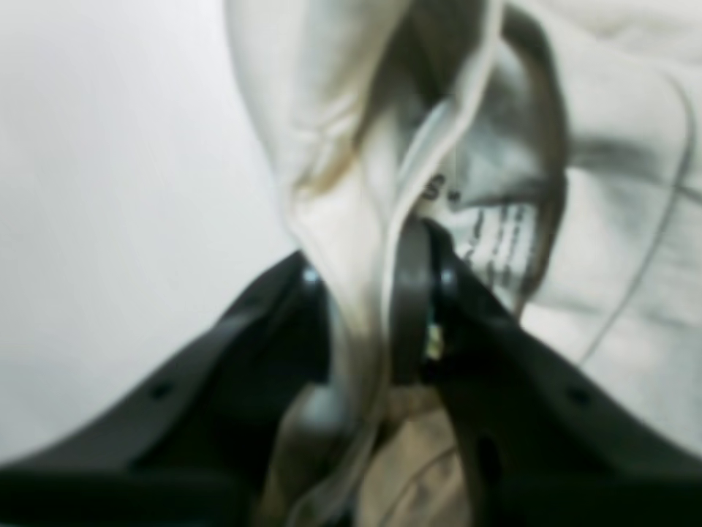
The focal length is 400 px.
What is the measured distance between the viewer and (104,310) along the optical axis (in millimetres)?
120

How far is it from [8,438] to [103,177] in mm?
92

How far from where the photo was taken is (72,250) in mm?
114

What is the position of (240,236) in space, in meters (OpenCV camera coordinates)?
(-0.032, -0.008, 0.116)

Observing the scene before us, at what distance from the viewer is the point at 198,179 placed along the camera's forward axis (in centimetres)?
11.1

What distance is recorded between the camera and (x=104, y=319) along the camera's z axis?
0.395ft

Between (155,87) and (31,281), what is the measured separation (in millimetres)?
65

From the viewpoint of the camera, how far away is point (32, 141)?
106 millimetres

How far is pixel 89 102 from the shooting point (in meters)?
0.10

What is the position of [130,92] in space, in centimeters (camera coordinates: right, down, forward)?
(-5.6, -4.4, 10.4)

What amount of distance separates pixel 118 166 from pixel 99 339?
0.05 metres

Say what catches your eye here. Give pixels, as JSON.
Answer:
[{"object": "t-shirt", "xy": [662, 219]}]

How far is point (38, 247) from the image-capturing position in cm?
11.3

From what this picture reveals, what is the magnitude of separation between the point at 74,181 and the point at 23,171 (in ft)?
0.04

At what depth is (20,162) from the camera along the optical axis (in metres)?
0.11
